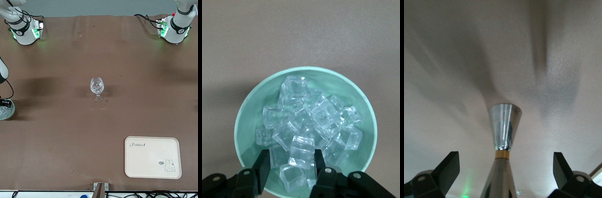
What's the sideways correction so the jaws line up with the steel jigger at pixel 503,131? Answer in centimetres.
0.3 centimetres to the left
From the tips of the fingers, how far forward along the approach axis is the steel jigger at pixel 503,131? Answer in centimetres.
approximately 0.8 centimetres
From the wrist camera's point of view, how high or low is the steel jigger at pixel 503,131 relative to the gripper's aim? Answer in centimetres.
2.9 centimetres up
